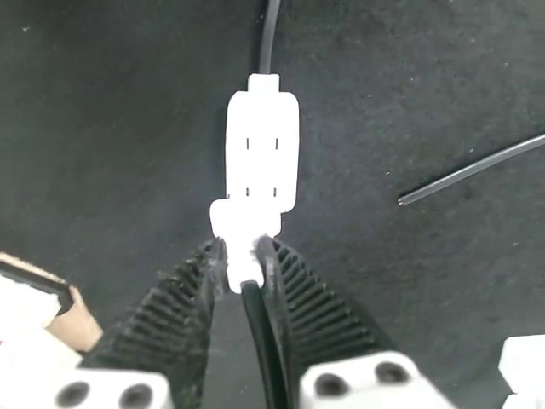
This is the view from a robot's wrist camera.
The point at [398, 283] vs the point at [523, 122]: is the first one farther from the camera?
yes
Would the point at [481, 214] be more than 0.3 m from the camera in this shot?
no
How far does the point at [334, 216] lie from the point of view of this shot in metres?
approximately 0.194 m
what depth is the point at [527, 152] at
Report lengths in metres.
approximately 0.180 m
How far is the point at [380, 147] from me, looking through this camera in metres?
approximately 0.178 m
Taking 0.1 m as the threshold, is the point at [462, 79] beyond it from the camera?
yes
